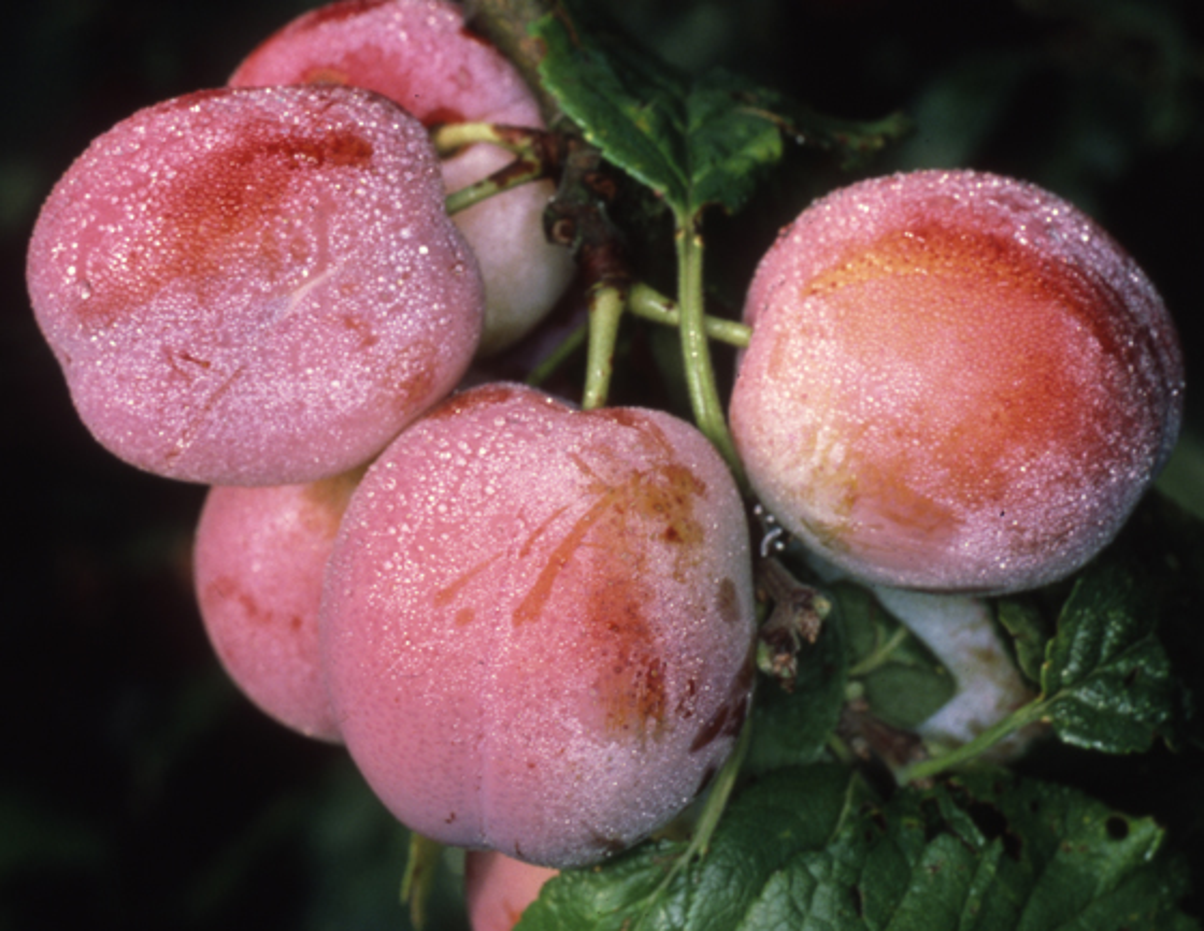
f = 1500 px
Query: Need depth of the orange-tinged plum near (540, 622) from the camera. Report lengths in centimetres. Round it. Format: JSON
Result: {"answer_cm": 14}
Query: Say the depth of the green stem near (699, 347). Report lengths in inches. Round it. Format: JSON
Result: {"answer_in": 6}
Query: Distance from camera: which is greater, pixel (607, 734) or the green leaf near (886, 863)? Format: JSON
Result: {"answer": "green leaf near (886, 863)"}
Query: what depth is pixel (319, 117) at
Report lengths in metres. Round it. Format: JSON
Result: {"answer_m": 0.14}
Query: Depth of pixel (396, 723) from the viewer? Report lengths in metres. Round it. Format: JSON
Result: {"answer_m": 0.14}
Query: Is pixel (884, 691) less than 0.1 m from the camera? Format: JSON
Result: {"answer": false}
